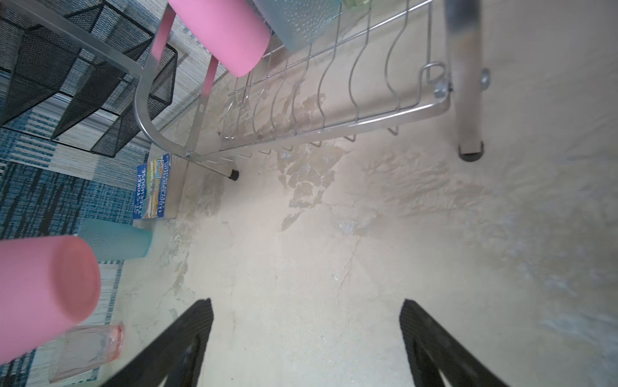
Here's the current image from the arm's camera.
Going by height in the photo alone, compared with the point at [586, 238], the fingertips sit lower.
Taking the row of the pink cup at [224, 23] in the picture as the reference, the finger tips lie below it.
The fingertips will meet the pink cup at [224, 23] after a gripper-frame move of 0.092 metres left, 0.137 metres up and 0.250 metres forward.
